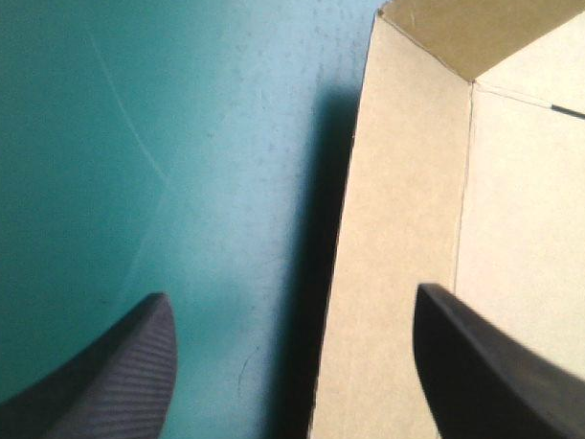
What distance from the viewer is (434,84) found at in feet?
0.949

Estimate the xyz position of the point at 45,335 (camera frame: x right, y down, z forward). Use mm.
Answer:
(-117, 54, 228)

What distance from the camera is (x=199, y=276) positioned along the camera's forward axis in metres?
0.250

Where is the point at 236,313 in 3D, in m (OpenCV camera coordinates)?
(-0.029, 0.050, 0.252)

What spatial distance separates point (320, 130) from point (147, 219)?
0.362 feet

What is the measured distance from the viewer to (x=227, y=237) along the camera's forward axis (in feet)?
0.841

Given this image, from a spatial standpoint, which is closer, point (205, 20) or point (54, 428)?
point (54, 428)

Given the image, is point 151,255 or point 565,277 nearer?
point 151,255

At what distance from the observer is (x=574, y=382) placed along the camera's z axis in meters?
0.076

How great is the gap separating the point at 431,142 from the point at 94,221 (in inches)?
7.75

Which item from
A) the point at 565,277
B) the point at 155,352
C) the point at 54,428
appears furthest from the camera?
the point at 565,277

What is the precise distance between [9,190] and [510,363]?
235 mm

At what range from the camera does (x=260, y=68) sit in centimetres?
27.5

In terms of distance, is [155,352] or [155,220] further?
[155,220]

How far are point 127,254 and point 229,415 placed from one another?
9.6 cm

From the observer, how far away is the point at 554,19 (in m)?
0.254

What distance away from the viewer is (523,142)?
0.312 meters

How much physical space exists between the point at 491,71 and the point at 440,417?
27.0 cm

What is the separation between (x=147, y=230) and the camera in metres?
0.246

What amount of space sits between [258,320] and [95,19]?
0.612 feet

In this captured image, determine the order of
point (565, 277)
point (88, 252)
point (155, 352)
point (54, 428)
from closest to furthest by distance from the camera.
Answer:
point (54, 428) < point (155, 352) < point (88, 252) < point (565, 277)

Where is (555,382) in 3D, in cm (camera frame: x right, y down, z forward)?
(4.1, 2.5, 7.6)

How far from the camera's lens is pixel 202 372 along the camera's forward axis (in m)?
0.244
